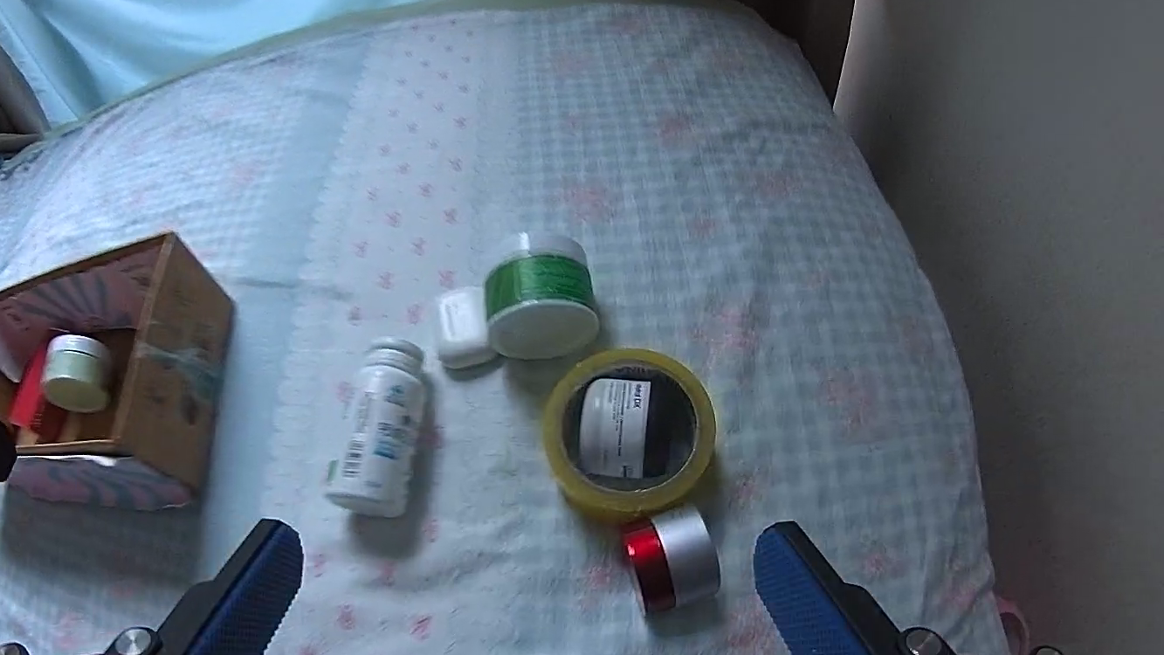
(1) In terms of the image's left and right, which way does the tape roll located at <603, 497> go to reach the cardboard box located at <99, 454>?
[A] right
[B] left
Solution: [B] left
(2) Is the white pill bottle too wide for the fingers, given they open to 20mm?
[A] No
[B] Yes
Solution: [B] Yes
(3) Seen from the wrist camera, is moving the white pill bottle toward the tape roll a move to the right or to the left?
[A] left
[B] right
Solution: [B] right
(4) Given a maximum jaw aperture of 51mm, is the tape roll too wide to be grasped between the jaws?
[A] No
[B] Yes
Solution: [B] Yes
